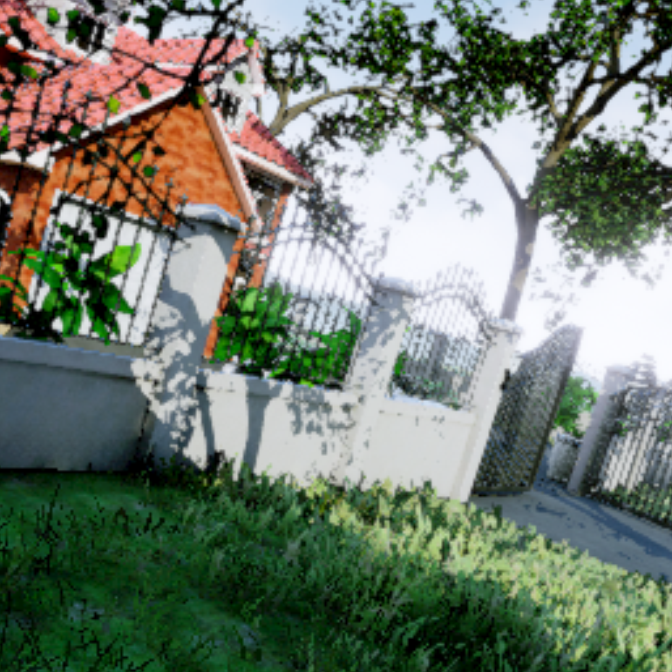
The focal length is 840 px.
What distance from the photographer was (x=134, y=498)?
6.09 metres

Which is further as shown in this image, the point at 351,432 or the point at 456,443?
the point at 456,443

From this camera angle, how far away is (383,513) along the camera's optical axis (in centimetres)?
791

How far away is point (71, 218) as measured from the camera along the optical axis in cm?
1504

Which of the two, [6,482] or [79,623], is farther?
[6,482]

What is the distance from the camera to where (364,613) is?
4.96m

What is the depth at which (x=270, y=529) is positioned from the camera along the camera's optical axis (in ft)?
21.2

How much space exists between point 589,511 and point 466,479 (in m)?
4.16

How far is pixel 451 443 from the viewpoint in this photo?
1205 cm

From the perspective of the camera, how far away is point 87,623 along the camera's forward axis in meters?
3.77

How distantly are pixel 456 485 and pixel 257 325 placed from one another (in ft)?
12.7

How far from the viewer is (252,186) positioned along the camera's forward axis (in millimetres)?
30607

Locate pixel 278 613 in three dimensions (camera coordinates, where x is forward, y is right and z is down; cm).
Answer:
(480, -35, 158)

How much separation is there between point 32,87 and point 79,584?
15375mm

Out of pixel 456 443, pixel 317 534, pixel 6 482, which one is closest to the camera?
pixel 6 482

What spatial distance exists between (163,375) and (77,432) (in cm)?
91

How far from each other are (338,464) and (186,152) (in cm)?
951

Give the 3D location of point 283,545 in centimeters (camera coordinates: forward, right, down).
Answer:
(599, -41, 149)

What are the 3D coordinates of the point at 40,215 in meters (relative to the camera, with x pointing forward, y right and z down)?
(14.29, -5.31, -2.17)

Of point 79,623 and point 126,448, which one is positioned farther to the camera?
point 126,448

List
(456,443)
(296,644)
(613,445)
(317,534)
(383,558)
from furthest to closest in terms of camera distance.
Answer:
(613,445) > (456,443) > (317,534) > (383,558) > (296,644)

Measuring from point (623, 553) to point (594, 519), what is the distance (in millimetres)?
2402

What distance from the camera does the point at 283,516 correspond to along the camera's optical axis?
705 cm
